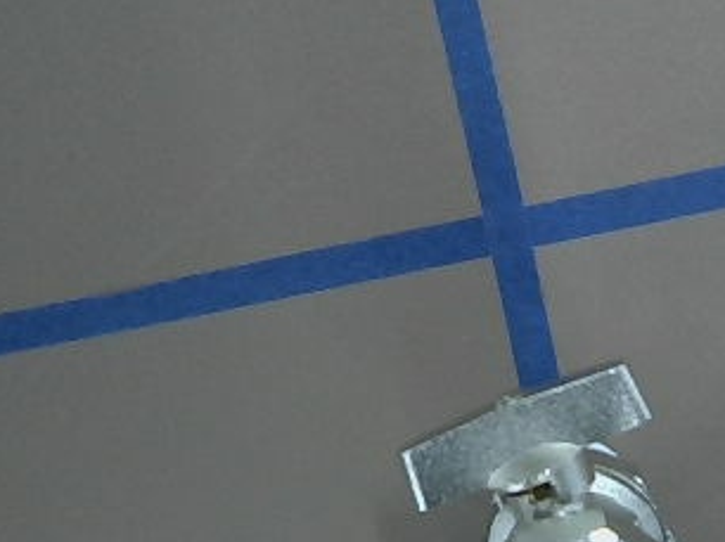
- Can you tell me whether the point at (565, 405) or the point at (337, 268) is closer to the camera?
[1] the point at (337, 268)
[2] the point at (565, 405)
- [2] the point at (565, 405)
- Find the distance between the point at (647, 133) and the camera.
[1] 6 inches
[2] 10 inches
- [2] 10 inches
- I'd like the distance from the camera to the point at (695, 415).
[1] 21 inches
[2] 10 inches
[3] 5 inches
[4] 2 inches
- [2] 10 inches
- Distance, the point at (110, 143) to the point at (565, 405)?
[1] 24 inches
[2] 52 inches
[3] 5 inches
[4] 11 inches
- [3] 5 inches
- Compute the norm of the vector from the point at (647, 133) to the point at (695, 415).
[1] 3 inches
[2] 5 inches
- [1] 3 inches
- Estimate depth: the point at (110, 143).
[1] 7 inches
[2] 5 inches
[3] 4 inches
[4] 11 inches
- [4] 11 inches
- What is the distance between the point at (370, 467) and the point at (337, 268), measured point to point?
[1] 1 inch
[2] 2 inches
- [2] 2 inches
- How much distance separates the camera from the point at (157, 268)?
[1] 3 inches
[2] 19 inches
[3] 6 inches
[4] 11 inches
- [4] 11 inches
